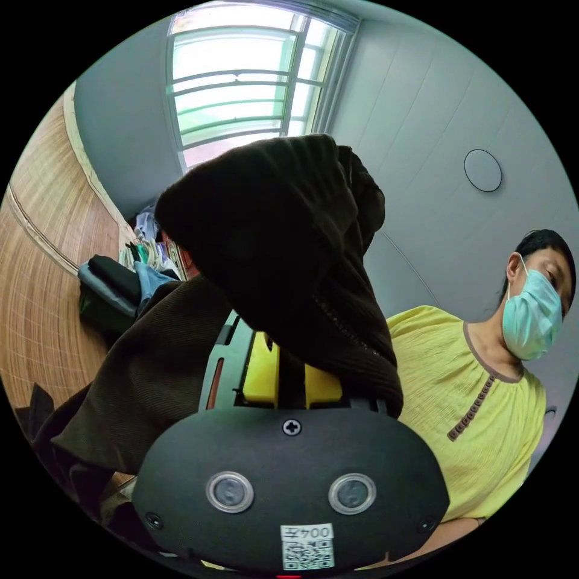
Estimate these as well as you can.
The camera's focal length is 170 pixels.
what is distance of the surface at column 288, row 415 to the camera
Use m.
The surface at column 288, row 415 sits 0.049m from the camera.
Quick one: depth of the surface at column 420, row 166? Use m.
The surface at column 420, row 166 is at a depth of 1.035m.
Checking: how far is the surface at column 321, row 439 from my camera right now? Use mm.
The surface at column 321, row 439 sits 42mm from the camera.
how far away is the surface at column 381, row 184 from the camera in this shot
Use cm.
The estimated depth of the surface at column 381, row 184 from the camera is 152.4cm.
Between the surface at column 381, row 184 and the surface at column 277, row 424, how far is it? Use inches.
The actual distance between the surface at column 277, row 424 and the surface at column 381, row 184 is close to 87.2in.
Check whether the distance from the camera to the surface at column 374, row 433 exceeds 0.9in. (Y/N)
Y
